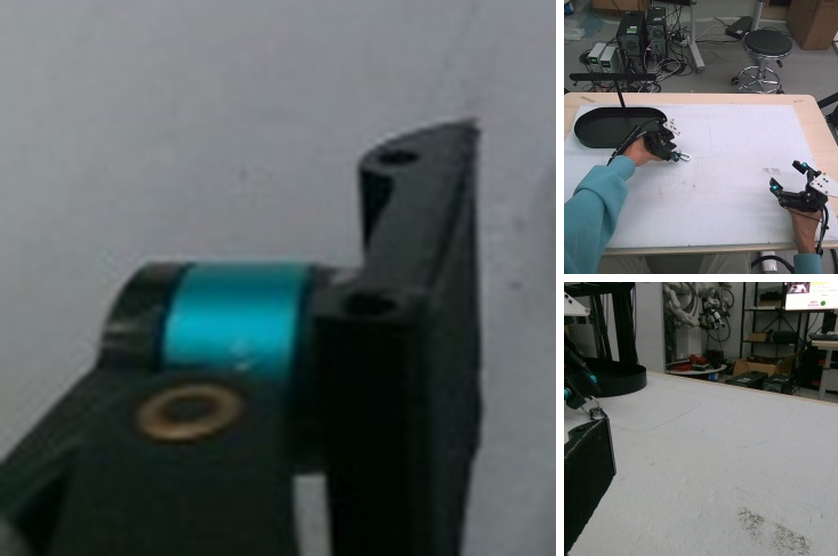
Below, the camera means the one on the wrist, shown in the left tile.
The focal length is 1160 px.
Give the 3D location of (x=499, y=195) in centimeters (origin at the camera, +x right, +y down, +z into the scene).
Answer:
(2.4, -0.9, 12.5)

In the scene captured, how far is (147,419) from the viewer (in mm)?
73

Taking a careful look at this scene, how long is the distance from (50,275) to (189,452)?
0.072 m

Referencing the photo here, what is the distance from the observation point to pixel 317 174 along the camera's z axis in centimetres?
13.2

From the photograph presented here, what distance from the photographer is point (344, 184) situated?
0.428 ft

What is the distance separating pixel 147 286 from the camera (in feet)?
0.284

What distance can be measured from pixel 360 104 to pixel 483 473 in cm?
4.3

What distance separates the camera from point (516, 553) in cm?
11.9

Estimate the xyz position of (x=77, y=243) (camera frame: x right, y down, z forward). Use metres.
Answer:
(-0.021, -0.004, 0.138)

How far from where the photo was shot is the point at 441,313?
0.076 meters

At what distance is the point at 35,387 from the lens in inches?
5.38

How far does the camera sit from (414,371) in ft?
0.240

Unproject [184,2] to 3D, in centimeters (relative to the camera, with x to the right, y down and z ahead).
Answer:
(-1.0, -3.2, 14.0)

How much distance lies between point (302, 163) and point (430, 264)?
0.188 feet

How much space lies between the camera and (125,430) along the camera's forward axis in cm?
7.2
